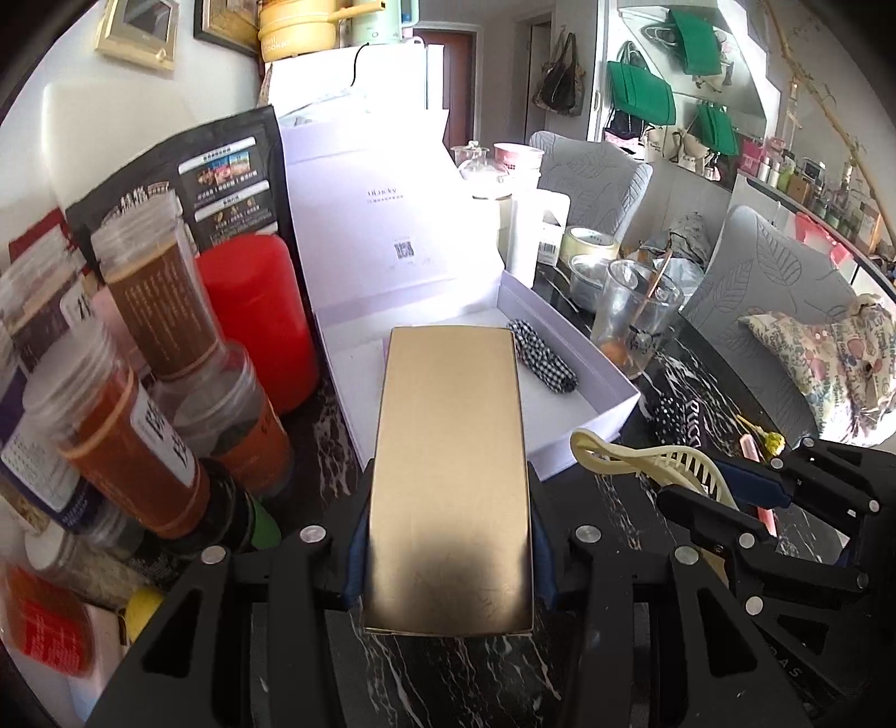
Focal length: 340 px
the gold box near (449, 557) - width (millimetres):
44
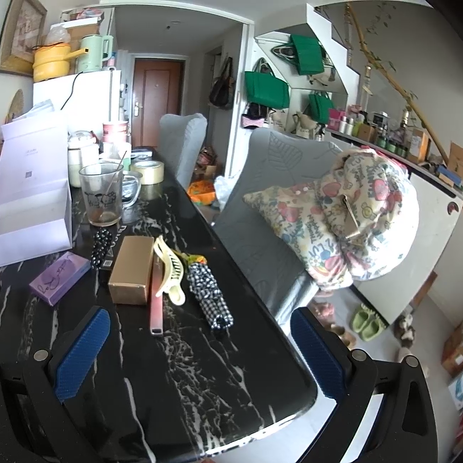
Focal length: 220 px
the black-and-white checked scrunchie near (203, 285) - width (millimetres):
29
